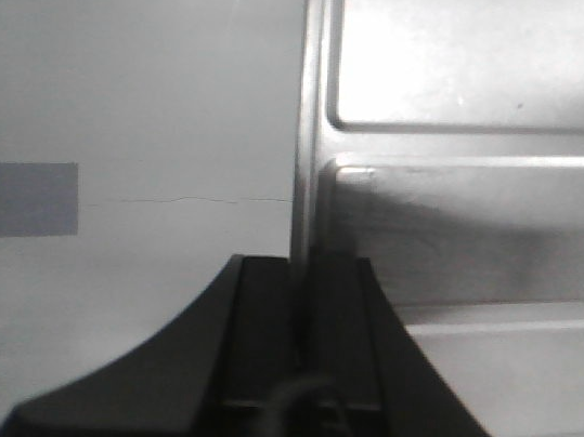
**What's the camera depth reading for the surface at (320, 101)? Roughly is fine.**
12 cm

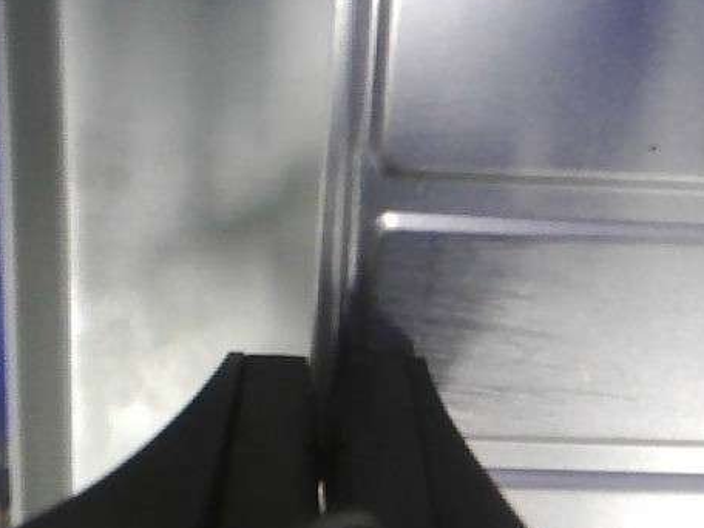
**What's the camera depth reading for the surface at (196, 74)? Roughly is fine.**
16 cm

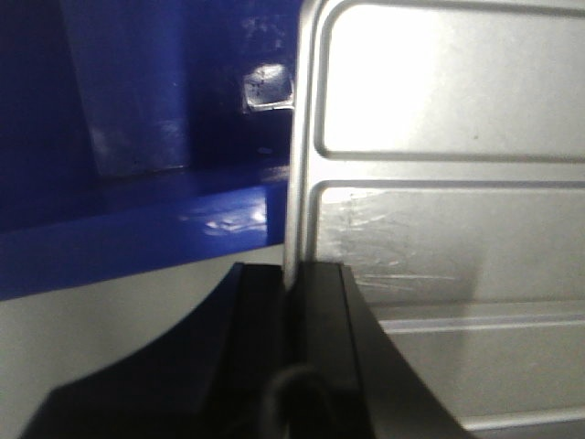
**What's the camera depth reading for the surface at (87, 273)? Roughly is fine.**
14 cm

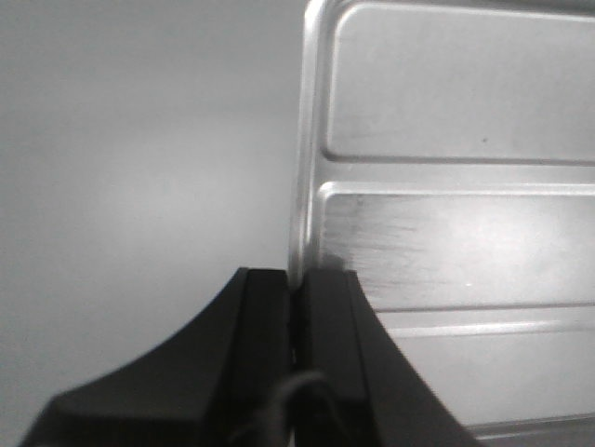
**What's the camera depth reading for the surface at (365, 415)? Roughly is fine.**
6 cm

